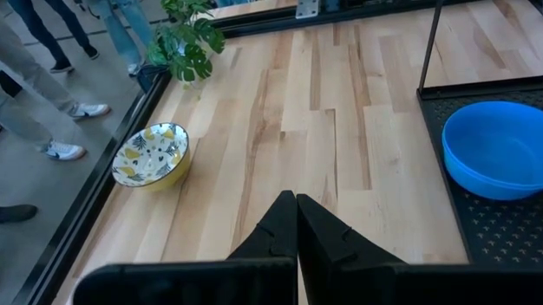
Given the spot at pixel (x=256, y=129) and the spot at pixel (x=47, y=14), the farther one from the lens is the spot at pixel (x=47, y=14).
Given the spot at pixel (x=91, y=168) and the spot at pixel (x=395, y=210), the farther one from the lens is the spot at pixel (x=91, y=168).
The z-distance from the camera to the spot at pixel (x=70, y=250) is 38.9 cm.
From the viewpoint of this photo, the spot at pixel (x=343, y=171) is 38.4 cm away.
